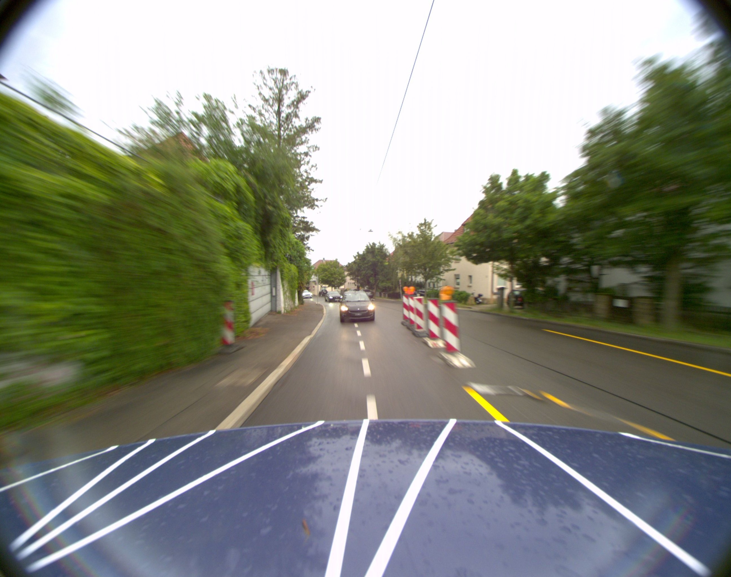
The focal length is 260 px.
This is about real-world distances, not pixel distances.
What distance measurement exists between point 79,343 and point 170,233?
198 cm

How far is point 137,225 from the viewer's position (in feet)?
13.1

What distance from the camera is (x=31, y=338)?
113 inches

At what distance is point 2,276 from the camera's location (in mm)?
2633

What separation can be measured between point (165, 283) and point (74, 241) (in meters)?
1.15

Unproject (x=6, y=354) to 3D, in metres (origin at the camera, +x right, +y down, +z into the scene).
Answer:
(-3.74, 0.66, 2.66)

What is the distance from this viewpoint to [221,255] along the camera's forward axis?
578 cm

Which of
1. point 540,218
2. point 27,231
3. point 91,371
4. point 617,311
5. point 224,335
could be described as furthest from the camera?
point 617,311

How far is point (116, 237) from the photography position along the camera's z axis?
3.67 meters

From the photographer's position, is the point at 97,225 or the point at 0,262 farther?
the point at 97,225

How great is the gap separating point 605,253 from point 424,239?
673 inches

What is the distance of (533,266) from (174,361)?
17112 mm

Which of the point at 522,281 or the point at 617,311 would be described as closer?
the point at 617,311

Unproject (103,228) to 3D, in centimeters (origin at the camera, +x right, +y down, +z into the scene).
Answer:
(-372, -88, 363)

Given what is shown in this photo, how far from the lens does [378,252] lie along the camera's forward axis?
131ft

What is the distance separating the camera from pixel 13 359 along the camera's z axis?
275cm

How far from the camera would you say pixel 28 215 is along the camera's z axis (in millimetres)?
2810

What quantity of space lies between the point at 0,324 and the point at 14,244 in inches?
34.4

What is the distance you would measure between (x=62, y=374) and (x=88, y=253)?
1583mm

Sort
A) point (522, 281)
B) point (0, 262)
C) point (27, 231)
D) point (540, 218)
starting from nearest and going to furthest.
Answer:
point (0, 262)
point (27, 231)
point (540, 218)
point (522, 281)

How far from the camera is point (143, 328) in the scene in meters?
3.97

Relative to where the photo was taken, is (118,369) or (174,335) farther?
(174,335)

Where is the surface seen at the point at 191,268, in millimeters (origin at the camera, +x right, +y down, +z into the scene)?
(-3187, -417, 4668)
